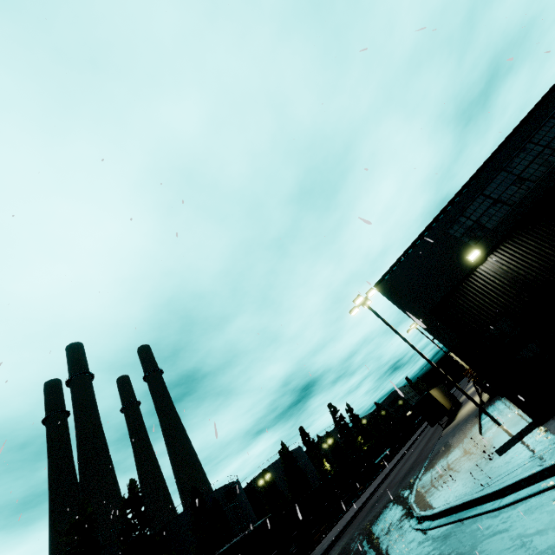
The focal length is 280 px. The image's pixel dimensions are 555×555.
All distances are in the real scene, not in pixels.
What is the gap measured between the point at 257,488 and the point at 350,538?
149 ft

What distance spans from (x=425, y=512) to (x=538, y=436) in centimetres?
571

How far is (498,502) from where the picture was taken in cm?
810

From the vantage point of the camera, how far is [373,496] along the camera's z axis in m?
31.6

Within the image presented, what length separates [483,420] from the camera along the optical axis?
19688 mm

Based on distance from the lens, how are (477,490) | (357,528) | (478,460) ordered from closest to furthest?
(477,490), (478,460), (357,528)

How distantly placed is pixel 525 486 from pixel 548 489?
0.88 m

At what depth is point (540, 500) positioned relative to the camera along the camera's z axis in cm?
675

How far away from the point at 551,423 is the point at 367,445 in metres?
78.7

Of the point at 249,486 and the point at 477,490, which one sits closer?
the point at 477,490

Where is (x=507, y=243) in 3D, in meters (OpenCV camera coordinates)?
(9.64, -1.43, 11.62)

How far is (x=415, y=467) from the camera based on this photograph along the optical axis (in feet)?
82.9

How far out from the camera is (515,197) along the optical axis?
1193cm

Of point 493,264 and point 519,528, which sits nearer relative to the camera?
point 519,528

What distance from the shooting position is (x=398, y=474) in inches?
1206

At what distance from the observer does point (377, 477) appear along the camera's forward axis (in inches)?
1790

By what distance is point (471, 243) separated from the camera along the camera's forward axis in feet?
41.0

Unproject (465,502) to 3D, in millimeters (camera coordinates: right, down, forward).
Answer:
(6274, 7520, 9273)

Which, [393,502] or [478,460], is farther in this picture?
[393,502]

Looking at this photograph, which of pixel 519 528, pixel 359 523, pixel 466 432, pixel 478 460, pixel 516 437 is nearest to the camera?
pixel 519 528

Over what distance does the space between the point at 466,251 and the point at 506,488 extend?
28.5 ft

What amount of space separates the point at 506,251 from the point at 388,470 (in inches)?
1626

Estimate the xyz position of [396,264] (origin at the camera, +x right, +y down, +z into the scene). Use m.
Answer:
(5.99, -0.68, 13.94)
